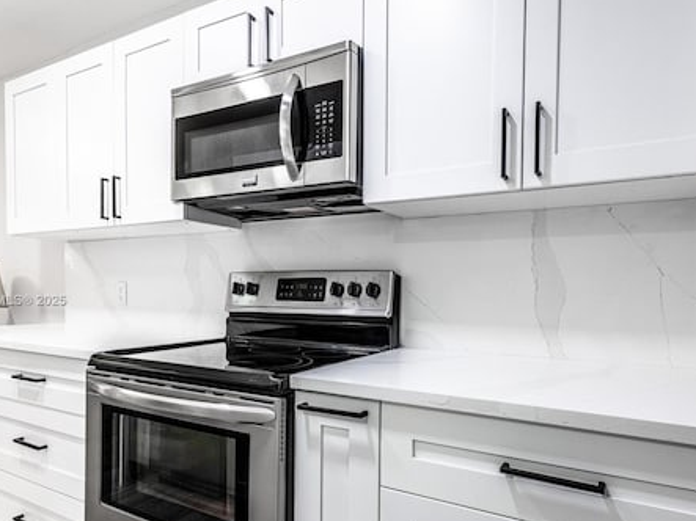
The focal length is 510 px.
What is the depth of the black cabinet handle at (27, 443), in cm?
198.9
